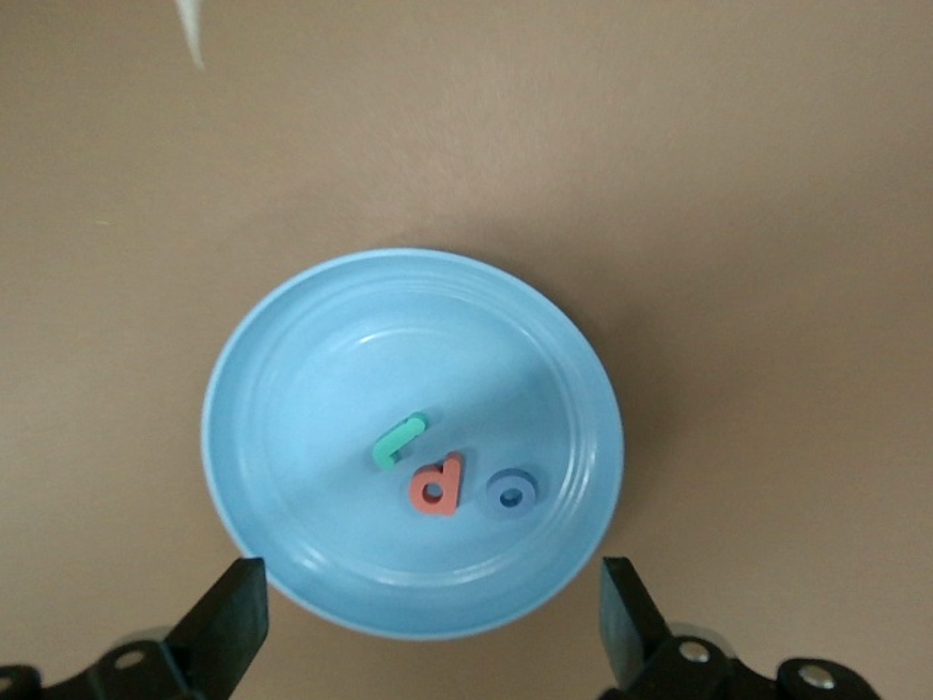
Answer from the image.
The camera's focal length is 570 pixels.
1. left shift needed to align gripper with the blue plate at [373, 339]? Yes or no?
yes
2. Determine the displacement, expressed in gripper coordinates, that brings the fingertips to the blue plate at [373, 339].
1.4 in left / 2.4 in up / 4.5 in forward
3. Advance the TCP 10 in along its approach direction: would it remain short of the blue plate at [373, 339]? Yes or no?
no
